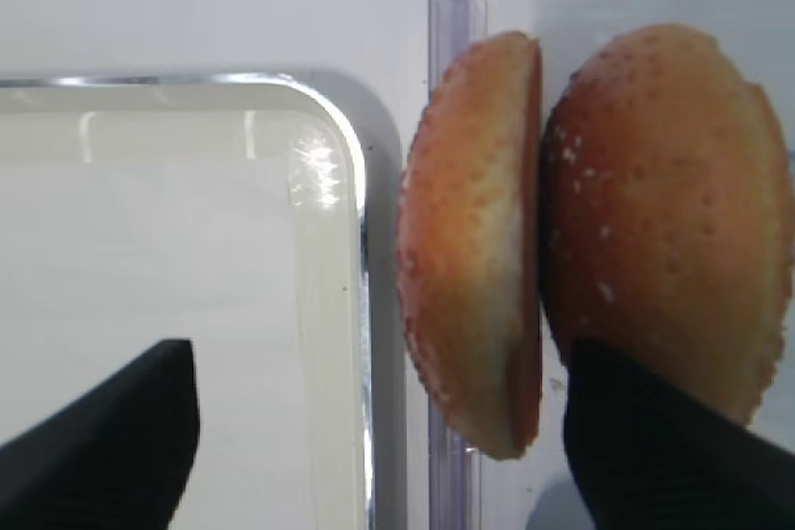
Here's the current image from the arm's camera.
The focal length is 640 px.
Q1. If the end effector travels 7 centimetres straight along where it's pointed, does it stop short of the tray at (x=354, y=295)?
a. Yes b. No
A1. a

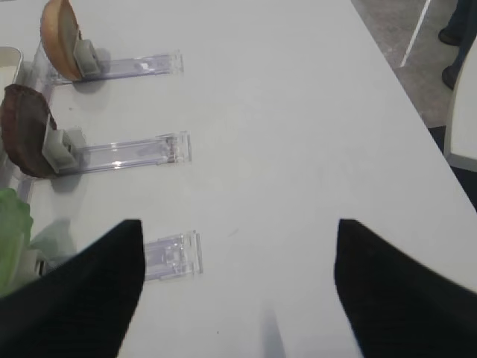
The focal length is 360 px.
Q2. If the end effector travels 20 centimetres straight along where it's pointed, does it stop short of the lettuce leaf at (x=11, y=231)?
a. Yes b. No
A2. b

